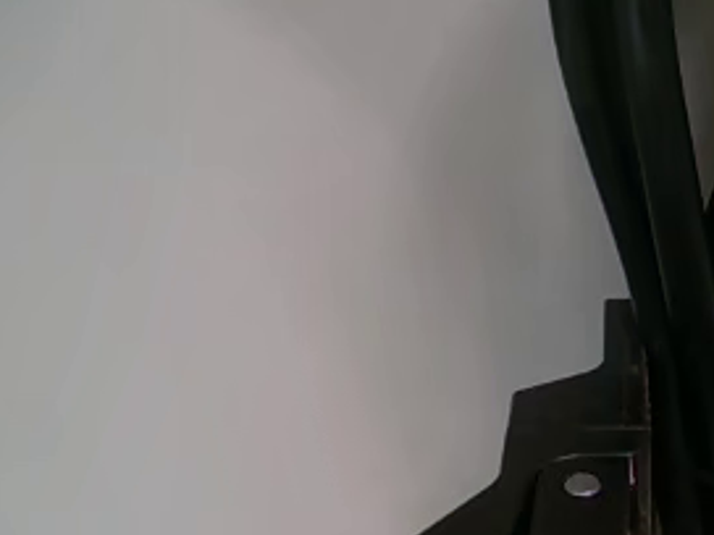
**Question:** Let me know the depth of the spot at pixel column 332, row 289. [mm] No need to be exact. Reply in plain English.
**Answer:** The spot at pixel column 332, row 289 sits 198 mm from the camera.

**Question:** Distance of the spot at pixel column 560, row 302 from the lens (mm)? No need to be exact. Reply in plain English.
**Answer:** Judging by eye, the spot at pixel column 560, row 302 is 175 mm from the camera.

**Question:** Would you say the spot at pixel column 111, row 85 lies more than 300 mm from where the camera is? Answer yes or no.
**Answer:** no

**Question:** what's the real distance the spot at pixel column 111, row 85 to the spot at pixel column 345, row 200
[mm] No need to be exact. Reply in plain English.
**Answer:** The straight-line distance between the spot at pixel column 111, row 85 and the spot at pixel column 345, row 200 is 46 mm.

**Question:** i need the depth for the spot at pixel column 387, row 108
[mm] No need to be exact. Reply in plain English.
**Answer:** The spot at pixel column 387, row 108 is at a depth of 181 mm.

**Question:** i need the depth for the spot at pixel column 345, row 200
[mm] No need to be exact. Reply in plain English.
**Answer:** The picture puts the spot at pixel column 345, row 200 at a depth of 191 mm.

**Question:** how far is the spot at pixel column 387, row 108 from the spot at pixel column 560, row 302 in real life
[mm] No need to be exact. Reply in plain English.
**Answer:** Measured in 3D, the distance from the spot at pixel column 560, row 302 to the spot at pixel column 387, row 108 is 40 mm.

